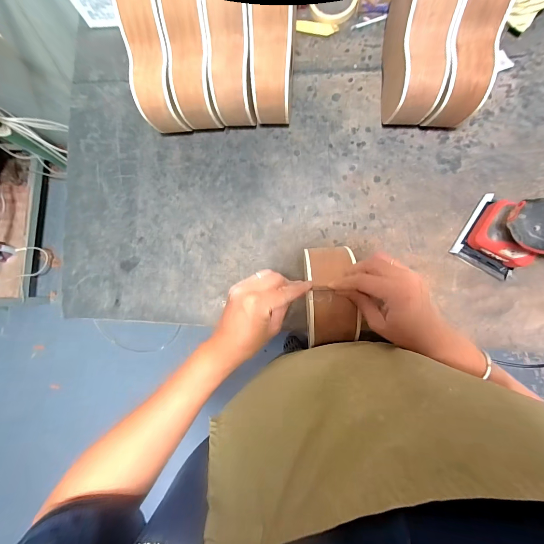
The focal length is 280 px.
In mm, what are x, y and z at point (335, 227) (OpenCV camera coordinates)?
(125, -88, 556)

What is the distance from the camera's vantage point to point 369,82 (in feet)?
1.847

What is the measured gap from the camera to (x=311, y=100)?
565 mm

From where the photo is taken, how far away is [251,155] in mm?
574

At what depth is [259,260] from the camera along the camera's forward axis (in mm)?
562

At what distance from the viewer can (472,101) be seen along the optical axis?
436 millimetres

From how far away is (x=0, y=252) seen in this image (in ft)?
4.192

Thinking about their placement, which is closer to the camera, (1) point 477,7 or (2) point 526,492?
(2) point 526,492

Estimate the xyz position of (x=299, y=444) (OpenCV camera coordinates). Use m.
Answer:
(0.019, 0.118, 0.189)

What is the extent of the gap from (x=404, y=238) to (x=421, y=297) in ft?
0.890

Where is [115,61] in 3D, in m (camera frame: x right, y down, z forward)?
(-0.343, -0.462, 0.616)

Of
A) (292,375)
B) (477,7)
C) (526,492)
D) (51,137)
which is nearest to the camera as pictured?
(526,492)

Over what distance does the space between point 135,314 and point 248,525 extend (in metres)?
0.518

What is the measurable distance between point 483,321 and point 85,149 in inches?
34.73

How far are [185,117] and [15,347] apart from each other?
1812mm

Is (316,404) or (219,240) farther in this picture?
(219,240)

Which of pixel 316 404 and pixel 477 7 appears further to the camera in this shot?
pixel 477 7

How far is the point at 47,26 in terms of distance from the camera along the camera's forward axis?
801 mm

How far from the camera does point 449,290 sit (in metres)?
0.529

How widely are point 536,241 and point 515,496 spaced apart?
397 millimetres

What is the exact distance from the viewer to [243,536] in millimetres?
141

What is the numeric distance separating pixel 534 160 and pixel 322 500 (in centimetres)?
67.4

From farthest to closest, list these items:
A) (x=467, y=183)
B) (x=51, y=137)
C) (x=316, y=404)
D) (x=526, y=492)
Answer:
(x=51, y=137), (x=467, y=183), (x=316, y=404), (x=526, y=492)
